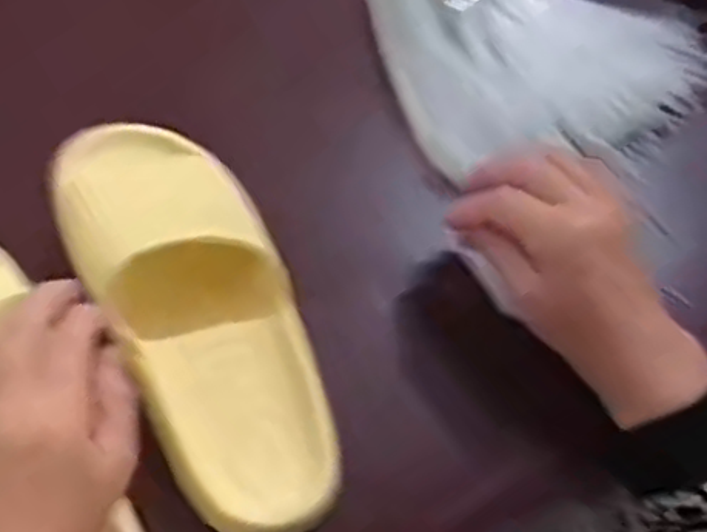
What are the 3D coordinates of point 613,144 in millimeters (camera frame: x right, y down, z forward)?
(163, -76, 635)

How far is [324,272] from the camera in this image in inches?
22.53

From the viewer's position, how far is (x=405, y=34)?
63.8 cm

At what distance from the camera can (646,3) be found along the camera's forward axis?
70.0 centimetres

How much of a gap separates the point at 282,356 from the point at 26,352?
151mm

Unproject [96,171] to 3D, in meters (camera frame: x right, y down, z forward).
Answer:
(-0.154, -0.056, 0.542)

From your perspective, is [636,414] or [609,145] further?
[609,145]

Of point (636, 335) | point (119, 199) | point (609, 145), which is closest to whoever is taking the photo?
point (636, 335)

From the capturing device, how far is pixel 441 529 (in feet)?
1.87

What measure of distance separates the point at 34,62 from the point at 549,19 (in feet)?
1.12

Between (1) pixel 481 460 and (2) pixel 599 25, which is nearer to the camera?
(1) pixel 481 460

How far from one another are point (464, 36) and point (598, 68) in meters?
0.09

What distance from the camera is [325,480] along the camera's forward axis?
48.2 centimetres

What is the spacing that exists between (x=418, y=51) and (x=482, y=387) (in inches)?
8.80

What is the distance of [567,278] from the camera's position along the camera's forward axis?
486 millimetres

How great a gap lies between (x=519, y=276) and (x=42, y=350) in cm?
24.7

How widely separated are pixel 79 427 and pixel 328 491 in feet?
0.48

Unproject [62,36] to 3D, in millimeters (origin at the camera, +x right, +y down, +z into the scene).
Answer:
(-198, -156, 617)

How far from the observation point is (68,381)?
40.1 cm

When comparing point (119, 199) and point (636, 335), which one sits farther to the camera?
point (119, 199)

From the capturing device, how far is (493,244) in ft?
1.66

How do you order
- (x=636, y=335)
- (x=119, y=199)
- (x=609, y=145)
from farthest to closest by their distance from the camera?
(x=609, y=145) → (x=119, y=199) → (x=636, y=335)

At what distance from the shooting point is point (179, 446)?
1.566 feet
